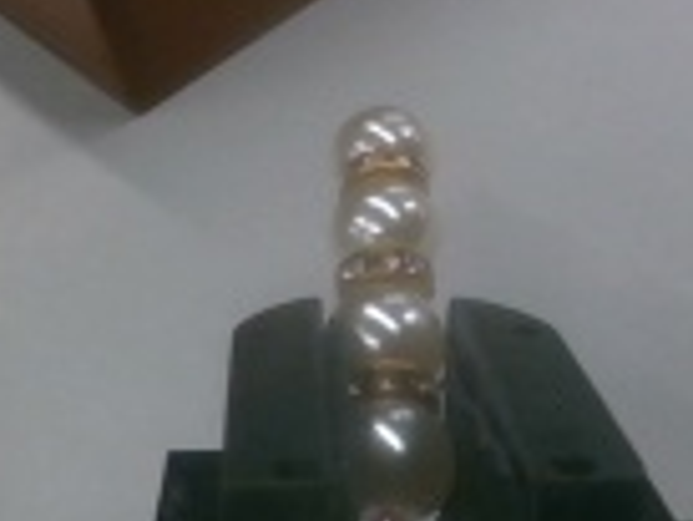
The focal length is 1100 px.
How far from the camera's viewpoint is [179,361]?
0.17 metres

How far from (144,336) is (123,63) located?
0.06 meters

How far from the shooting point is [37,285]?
0.614 ft

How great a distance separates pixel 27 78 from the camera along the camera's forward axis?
0.23 meters

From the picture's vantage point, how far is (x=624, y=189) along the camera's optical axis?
179 millimetres

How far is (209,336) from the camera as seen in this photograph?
17.3cm

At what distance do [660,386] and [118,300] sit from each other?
86mm

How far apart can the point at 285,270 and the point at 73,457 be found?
0.04 m

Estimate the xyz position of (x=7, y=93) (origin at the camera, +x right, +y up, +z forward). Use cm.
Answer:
(-7.0, 3.4, 22.7)

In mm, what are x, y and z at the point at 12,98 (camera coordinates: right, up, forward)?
(-69, 33, 225)

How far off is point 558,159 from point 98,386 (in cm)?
8.4

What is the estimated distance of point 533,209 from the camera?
17.9 cm

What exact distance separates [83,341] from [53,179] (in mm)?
42

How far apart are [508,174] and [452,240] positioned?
1.7 centimetres

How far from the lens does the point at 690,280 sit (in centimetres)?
16.5

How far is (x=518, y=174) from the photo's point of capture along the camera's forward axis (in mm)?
185

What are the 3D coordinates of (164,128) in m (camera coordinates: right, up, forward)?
(-0.035, 0.025, 0.210)

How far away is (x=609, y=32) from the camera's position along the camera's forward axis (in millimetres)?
206
